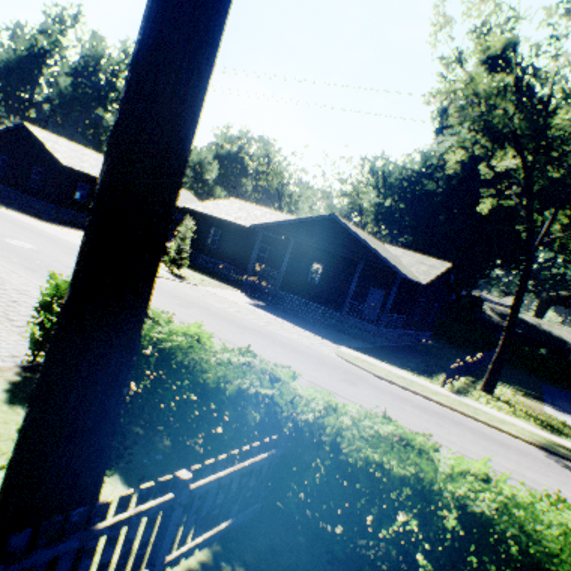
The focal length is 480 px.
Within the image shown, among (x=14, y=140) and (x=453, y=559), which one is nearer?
(x=453, y=559)

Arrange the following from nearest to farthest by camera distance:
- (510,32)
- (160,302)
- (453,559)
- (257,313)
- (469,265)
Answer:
(453,559) → (160,302) → (510,32) → (257,313) → (469,265)

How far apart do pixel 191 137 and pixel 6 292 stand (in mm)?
12012

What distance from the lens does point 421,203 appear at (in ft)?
159

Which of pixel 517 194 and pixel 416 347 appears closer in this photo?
pixel 416 347

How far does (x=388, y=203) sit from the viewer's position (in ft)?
178

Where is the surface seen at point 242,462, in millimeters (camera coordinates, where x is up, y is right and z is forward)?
(-2093, -501, 5613)

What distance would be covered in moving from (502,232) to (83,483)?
49.9 metres

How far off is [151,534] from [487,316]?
6068 centimetres

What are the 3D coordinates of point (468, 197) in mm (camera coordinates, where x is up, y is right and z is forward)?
(8100, 17053, 44883)

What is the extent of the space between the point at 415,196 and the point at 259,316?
31.4 m

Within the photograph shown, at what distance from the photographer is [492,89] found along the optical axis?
23020 mm

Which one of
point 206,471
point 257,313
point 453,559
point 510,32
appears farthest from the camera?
point 257,313

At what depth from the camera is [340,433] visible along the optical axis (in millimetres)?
6300

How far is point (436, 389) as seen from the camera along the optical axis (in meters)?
20.4

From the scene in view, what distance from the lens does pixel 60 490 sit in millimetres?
3732

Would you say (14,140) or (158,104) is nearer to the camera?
(158,104)

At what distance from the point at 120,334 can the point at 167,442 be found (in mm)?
4759

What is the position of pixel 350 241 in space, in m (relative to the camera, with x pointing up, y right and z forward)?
(2.66, 4.04, 29.58)

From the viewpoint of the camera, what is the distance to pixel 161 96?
3.49m

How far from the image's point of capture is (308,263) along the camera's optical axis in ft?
119

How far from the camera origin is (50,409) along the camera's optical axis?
3.68 m

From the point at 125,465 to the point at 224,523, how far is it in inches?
76.6
